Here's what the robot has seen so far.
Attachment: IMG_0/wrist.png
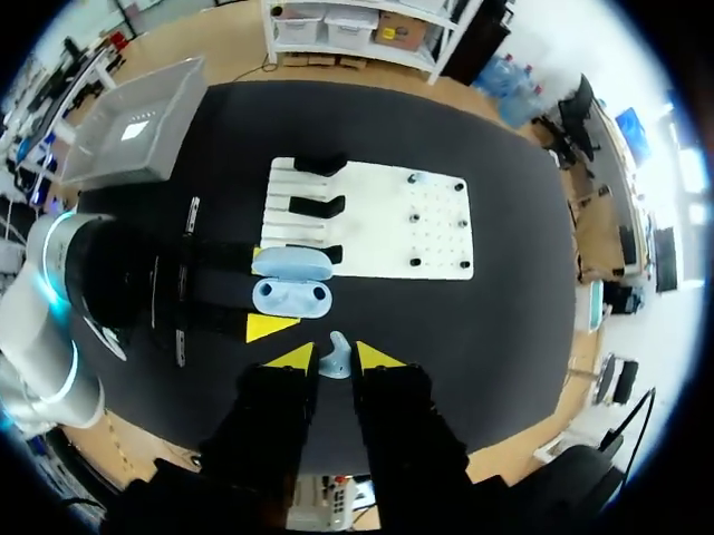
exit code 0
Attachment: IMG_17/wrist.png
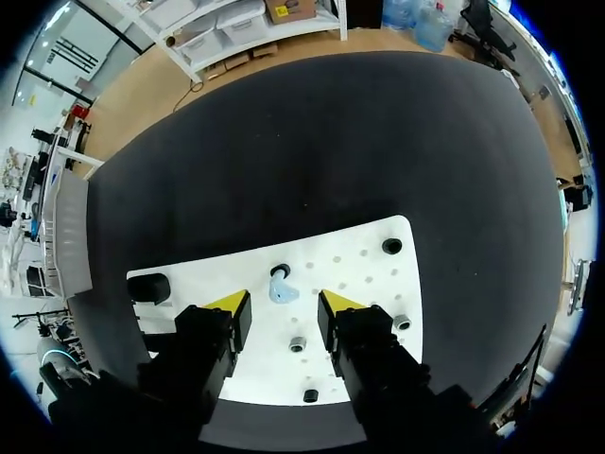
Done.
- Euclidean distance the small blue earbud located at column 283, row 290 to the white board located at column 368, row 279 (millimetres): 62
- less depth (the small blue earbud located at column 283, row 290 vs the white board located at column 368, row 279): small blue earbud
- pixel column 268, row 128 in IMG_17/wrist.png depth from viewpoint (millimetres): 162
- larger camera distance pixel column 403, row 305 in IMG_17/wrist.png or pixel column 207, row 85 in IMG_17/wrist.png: pixel column 207, row 85 in IMG_17/wrist.png
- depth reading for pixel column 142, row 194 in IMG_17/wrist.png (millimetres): 191
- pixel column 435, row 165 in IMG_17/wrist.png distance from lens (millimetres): 131
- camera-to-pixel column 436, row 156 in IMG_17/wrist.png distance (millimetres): 131
